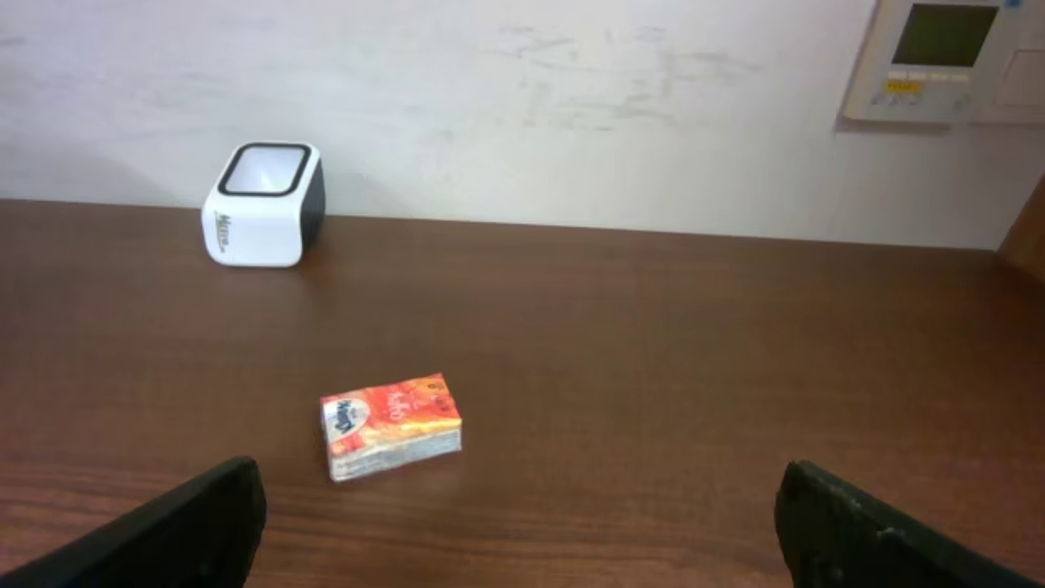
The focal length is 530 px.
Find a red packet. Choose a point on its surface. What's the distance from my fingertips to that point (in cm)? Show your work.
Where the fingertips would meet: pixel (516, 486), depth ~ 9.5 cm
Red packet: pixel (389, 423), depth ~ 29.8 cm
Forward = object depth - fingertip depth = 29.8 - 9.5 = 20.3 cm
Right of the fingertips ~ -7.2 cm
Down from the fingertips ~ 3.9 cm
Total distance = sqrt(forward**2 + right**2 + down**2) = sqrt(20.3**2 + (-7.2)**2 + 3.9**2) = 21.9 cm
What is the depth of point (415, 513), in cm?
28.1
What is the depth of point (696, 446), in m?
0.334
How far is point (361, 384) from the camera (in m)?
0.370
